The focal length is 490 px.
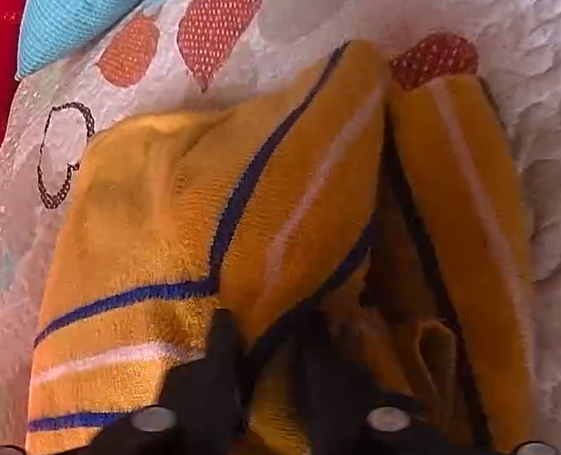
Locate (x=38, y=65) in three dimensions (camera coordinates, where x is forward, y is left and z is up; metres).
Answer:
(0.442, 0.249, 0.164)

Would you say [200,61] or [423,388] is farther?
[200,61]

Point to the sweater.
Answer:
[206, 205]

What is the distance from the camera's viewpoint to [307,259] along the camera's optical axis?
0.391 ft

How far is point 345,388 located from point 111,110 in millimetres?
353

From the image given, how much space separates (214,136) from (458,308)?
9.5cm

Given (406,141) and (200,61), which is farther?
(200,61)

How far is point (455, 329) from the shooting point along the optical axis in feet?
0.404

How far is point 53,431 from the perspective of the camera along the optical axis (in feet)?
0.514

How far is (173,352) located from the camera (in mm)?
127

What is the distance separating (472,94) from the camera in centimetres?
13.7

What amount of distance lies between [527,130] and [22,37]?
474mm

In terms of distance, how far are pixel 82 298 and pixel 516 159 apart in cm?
16.0

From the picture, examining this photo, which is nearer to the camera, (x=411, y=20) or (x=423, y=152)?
(x=423, y=152)

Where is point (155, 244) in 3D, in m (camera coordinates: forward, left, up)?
(0.147, 0.038, -0.006)

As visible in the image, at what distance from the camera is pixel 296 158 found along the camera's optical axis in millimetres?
131

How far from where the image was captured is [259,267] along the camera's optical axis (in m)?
0.120

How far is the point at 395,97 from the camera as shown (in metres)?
0.148
